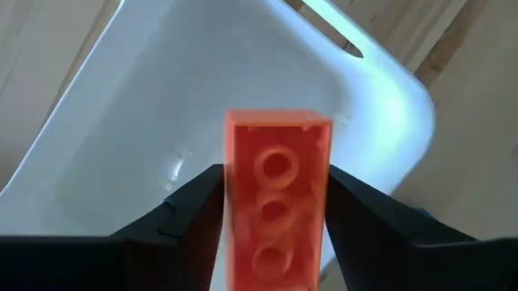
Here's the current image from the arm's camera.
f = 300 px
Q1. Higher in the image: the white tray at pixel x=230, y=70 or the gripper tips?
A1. the white tray at pixel x=230, y=70

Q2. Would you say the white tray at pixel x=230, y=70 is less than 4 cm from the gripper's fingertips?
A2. no

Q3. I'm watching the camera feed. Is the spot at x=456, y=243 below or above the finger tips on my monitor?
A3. below

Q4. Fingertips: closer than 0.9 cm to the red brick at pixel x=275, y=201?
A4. no

